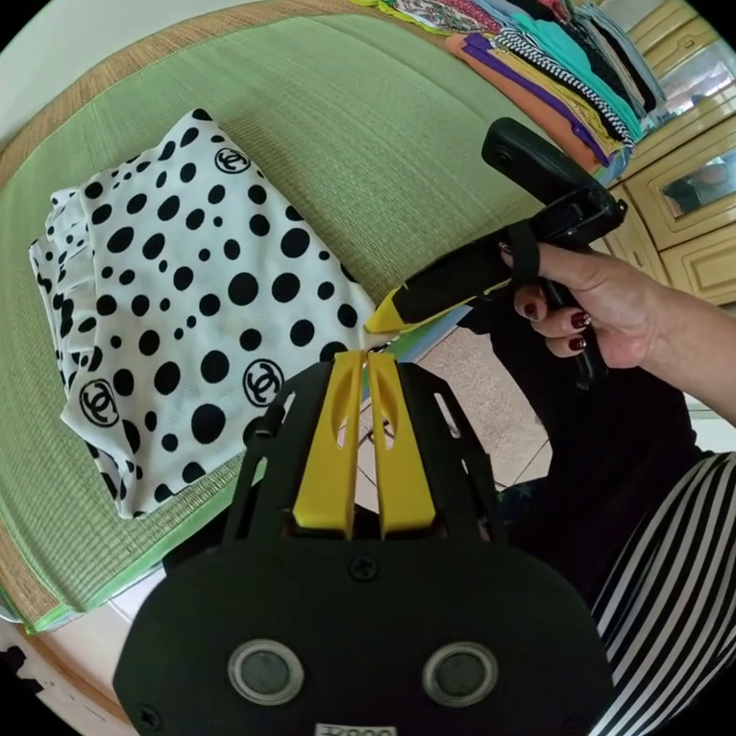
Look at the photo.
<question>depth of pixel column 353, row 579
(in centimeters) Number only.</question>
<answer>4.5</answer>
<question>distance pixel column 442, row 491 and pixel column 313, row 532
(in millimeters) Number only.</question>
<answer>36</answer>
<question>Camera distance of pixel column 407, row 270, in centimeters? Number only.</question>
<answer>26.5</answer>
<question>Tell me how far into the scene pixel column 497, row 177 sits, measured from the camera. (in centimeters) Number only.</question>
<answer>28.4</answer>
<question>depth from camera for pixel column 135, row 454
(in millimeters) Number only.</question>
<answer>181</answer>
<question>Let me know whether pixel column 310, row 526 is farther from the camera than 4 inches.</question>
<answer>no</answer>
